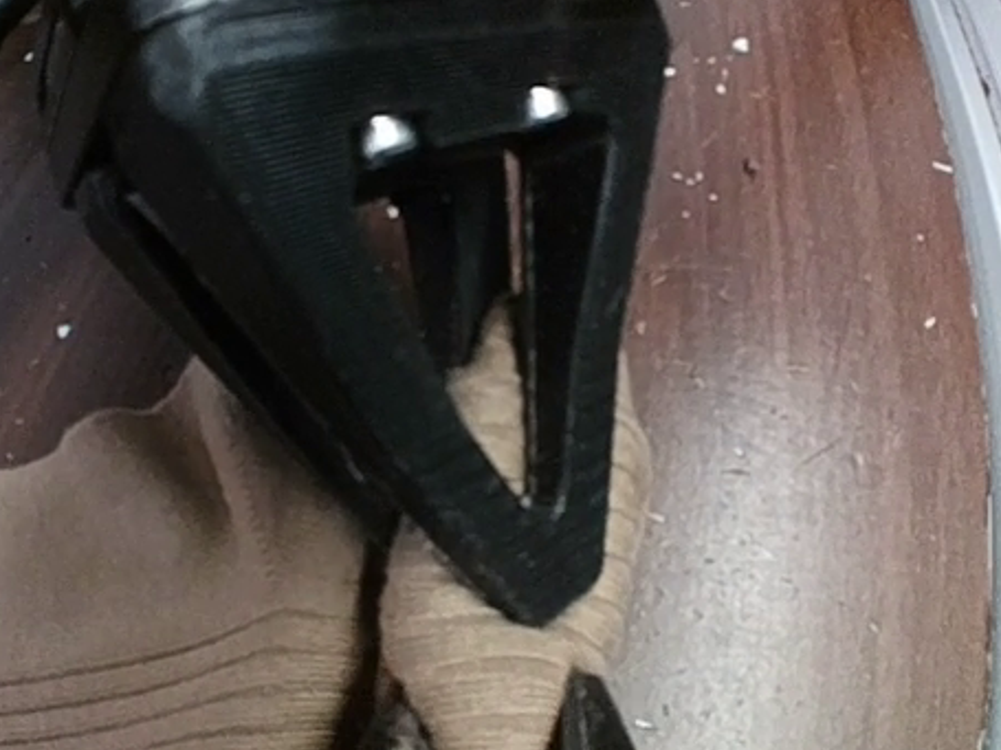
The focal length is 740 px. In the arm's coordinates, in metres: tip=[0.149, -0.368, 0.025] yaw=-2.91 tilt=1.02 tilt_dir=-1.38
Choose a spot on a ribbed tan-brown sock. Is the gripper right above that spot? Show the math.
Ribbed tan-brown sock: at (89, 638)
Spot straight below the gripper: (495, 706)
Offset right in the picture ≈ -0.067 m
Offset up in the picture ≈ 0.005 m
Picture right, in the arm's axes = (cos(yaw), sin(yaw)) = (cos(-2.91), sin(-2.91)) = (-0.973, -0.230)
Picture up, in the arm's axes = (-sin(yaw), cos(yaw)) = (0.230, -0.973)
Move = offset right × picture right + offset up × picture up = -0.067 × (-0.973, -0.230) + 0.005 × (0.230, -0.973) = (0.066, 0.011) m
Target = tip + move = (0.149, -0.368) + (0.066, 0.011) = (0.215, -0.357) m
Length of the move = √(0.066² + 0.011²) = 0.067 m
Lined up (within 0.02 m)? 0.067 ≥ 0.02, so no
